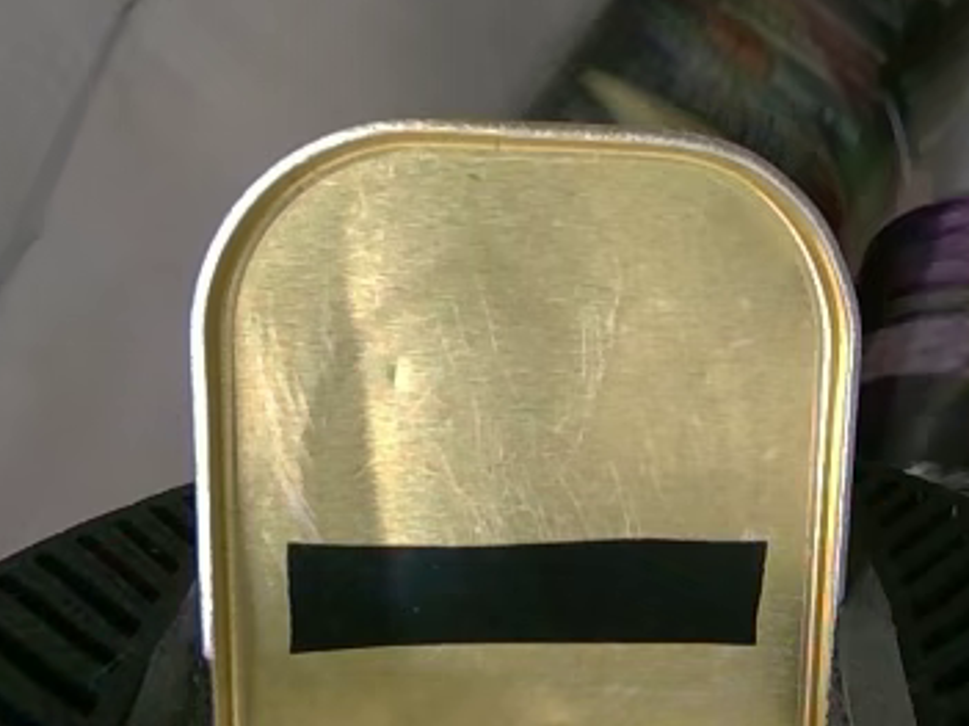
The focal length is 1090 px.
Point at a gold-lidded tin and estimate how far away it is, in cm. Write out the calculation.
Location: (528, 374)
Endpoints: (205, 601), (835, 601)
Apparent size = 835 - 205 = 630 px
Actual size ≈ 5.4 cm
Distance from the camera = focal length × actual size / apparent size = 1090 × 5.4 / 630 = 9.3 cm
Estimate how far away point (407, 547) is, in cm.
9.2
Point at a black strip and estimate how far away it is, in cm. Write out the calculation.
Location: (357, 597)
Endpoints: (291, 599), (761, 591)
Apparent size = √((761 - 291)² + (599 - 591)²) = 470 px
Actual size ≈ 4.0 cm
Distance from the camera = focal length × actual size / apparent size = 1090 × 4.0 / 470 = 9.3 cm
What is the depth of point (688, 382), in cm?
9.3
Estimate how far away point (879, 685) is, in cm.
8.3
